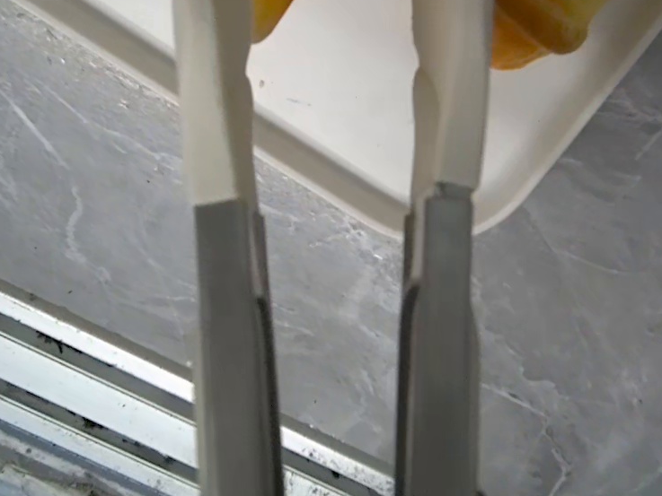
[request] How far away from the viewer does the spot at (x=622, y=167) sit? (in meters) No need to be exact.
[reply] around 0.19 meters
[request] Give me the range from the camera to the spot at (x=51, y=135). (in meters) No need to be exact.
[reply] around 0.21 meters
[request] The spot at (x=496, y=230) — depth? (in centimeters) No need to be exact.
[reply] around 21 centimeters
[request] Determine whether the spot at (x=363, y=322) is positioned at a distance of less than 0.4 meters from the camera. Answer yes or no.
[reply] yes
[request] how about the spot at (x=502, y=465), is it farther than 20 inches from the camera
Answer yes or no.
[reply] no
